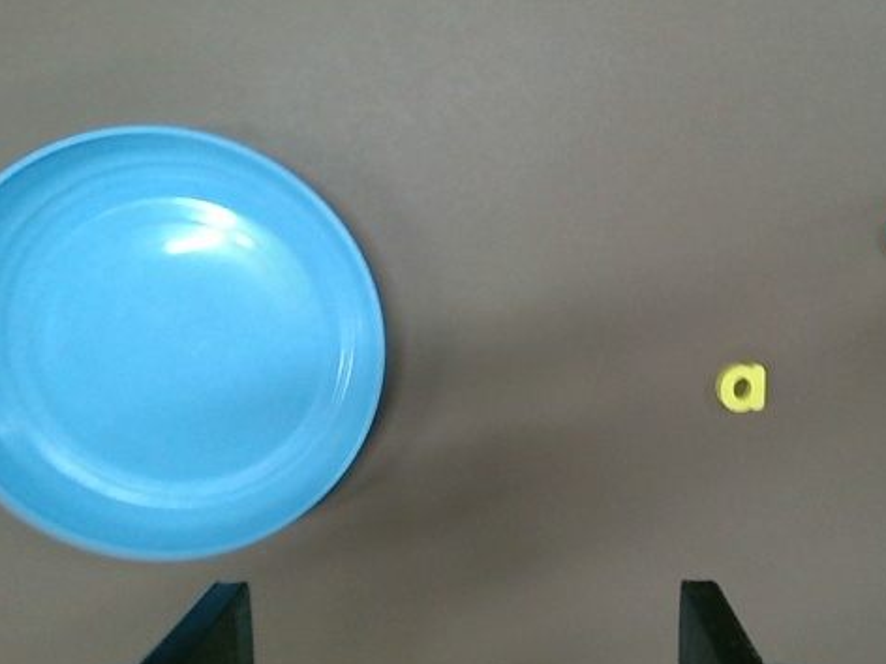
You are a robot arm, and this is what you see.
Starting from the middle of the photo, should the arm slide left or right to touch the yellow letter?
Right

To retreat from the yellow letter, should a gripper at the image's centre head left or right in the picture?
Left

